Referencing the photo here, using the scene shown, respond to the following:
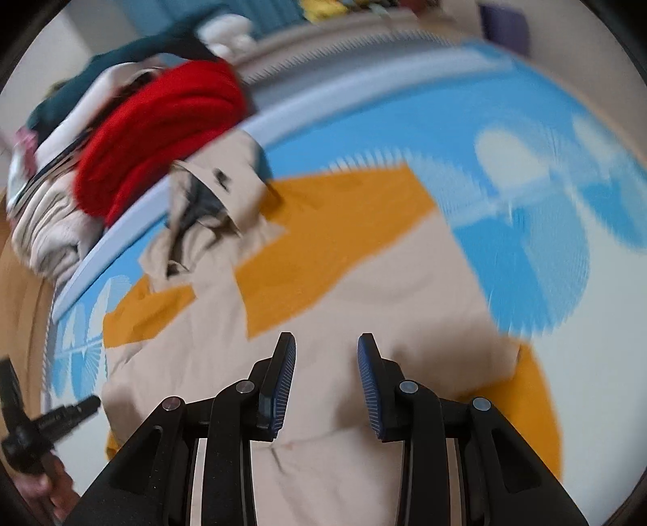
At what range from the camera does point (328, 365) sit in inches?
8.69

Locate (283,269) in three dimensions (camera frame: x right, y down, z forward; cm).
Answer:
(-4.2, -0.5, 25.6)

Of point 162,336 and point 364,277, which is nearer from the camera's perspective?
point 364,277

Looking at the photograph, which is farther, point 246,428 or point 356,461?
point 356,461

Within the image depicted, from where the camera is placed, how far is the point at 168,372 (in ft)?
0.860

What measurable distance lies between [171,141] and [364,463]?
0.700 m

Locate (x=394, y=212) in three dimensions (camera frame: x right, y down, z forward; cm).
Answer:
(7.1, -6.3, 24.4)

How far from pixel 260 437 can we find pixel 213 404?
0.019 meters

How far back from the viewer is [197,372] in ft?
0.830

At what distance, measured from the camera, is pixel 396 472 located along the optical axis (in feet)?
0.508

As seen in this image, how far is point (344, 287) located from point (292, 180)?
0.189 meters

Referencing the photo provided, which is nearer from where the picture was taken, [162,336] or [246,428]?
[246,428]

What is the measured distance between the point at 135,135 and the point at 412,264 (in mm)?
632

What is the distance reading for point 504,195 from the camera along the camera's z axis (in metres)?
0.242

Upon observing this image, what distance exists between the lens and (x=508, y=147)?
0.889 ft

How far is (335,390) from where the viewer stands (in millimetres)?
207

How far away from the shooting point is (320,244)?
0.824ft

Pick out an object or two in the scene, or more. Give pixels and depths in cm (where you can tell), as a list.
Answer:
- jacket (364, 283): 21.9 cm
- wooden floor (20, 323)
- red garment (161, 129): 41.7 cm
